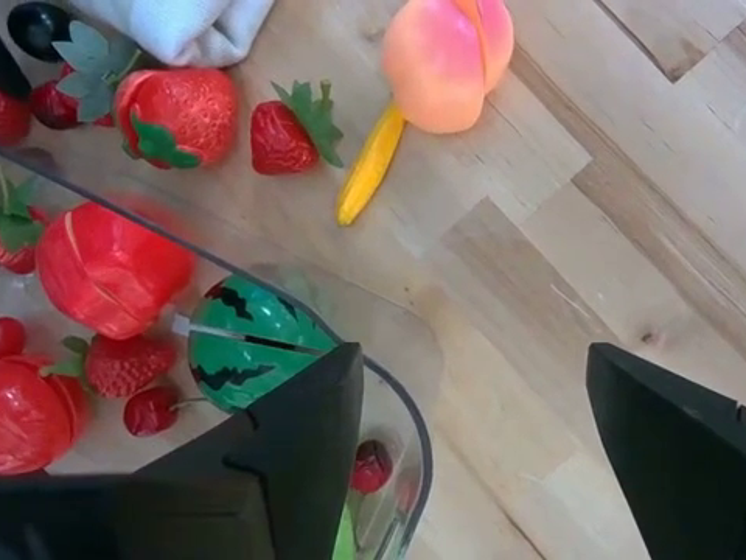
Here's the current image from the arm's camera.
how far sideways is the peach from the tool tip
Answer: 8 millimetres to the left, roughly.
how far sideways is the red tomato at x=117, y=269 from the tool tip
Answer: 135 millimetres to the left, roughly.
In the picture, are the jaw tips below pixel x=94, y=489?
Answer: No.
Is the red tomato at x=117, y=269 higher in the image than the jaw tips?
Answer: Yes.
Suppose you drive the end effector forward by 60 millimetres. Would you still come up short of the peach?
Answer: Yes.
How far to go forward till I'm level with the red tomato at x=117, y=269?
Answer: About 86 millimetres.
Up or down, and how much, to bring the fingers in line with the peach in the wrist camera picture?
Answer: Approximately 73 millimetres up.
